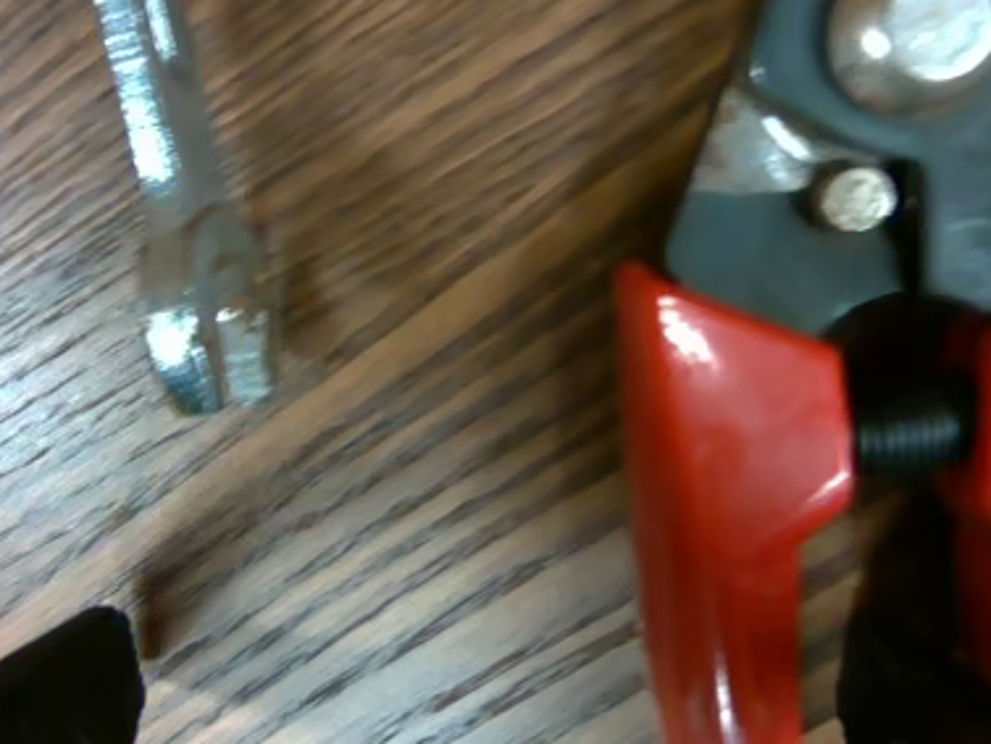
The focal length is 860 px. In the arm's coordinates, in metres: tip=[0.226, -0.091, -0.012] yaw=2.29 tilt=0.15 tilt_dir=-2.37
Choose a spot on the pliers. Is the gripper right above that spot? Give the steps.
Pliers: pixel (926, 322)
Spot straight below the gripper: (487, 635)
Offset right in the picture ≈ 0.041 m
Offset up in the picture ≈ 0.040 m
Picture right, in the arm's axes = (cos(yaw), sin(yaw)) = (cos(2.29), sin(2.29)) = (-0.659, 0.752)
Picture up, in the arm's axes = (-sin(yaw), cos(yaw)) = (-0.752, -0.659)
Move = offset right × picture right + offset up × picture up = 0.041 × (-0.659, 0.752) + 0.040 × (-0.752, -0.659) = (-0.057, 0.004) m
Goal = tip + move = (0.226, -0.091) + (-0.057, 0.004) = (0.169, -0.087) m
Length of the move = √((-0.057)² + 0.004²) = 0.057 m
Lined up (within 0.02 m)? 0.057 ≥ 0.02, so no
